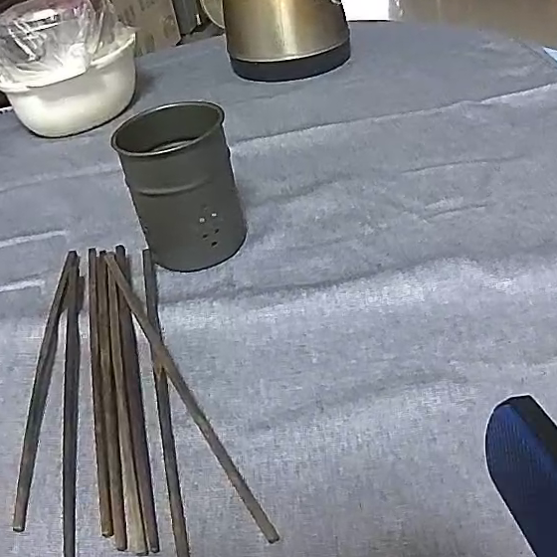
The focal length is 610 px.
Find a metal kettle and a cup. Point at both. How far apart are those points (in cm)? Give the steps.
Metal kettle: pixel (286, 30), depth ≈ 70.2 cm
Cup: pixel (193, 223), depth ≈ 42.8 cm
Difference across the image ≈ 24.6 cm
Depth difference = 70.2 − 42.8 = 27.4 cm
Straight-line distance = √(difference across the image² + depth difference²) = √(24.6² + 27.4²) = 36.8 cm
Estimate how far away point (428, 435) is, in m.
0.293
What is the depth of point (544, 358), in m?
0.314
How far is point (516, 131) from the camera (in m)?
0.531
